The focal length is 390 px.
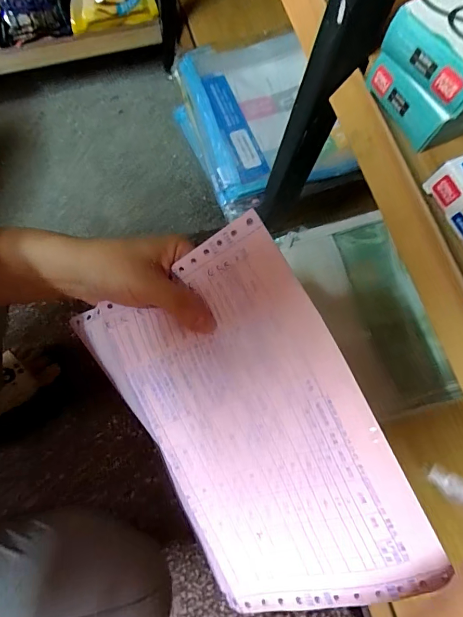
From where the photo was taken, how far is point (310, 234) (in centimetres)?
56.9

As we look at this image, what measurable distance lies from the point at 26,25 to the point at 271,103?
50.0 cm

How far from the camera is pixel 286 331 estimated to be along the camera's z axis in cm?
24.7

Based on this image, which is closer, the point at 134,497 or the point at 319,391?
the point at 319,391

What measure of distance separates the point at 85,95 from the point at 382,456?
3.006 ft

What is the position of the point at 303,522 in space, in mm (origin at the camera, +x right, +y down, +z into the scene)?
(42, 134, 264)

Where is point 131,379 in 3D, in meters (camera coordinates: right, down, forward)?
(-0.073, 0.051, 0.276)

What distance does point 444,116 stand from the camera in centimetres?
25.2

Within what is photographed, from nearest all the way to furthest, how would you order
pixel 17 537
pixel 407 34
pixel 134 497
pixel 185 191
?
pixel 407 34, pixel 17 537, pixel 134 497, pixel 185 191

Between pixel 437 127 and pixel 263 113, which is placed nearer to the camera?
pixel 437 127

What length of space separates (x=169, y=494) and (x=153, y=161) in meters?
0.655

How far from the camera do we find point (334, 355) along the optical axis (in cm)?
24.0

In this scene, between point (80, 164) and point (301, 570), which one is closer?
point (301, 570)

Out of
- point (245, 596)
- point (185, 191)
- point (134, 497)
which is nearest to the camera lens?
point (245, 596)

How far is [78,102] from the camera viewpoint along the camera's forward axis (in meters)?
0.830

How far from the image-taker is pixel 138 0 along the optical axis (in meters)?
0.700

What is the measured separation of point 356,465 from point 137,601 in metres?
0.275

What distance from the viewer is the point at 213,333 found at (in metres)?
0.266

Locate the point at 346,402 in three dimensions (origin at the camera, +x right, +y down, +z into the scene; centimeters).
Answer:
(6.4, 5.3, 24.2)

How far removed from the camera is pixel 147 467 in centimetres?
66.5

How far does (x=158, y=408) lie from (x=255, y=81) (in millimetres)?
545

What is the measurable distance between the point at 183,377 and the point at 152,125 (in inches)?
28.96

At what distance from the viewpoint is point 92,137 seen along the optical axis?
836 millimetres
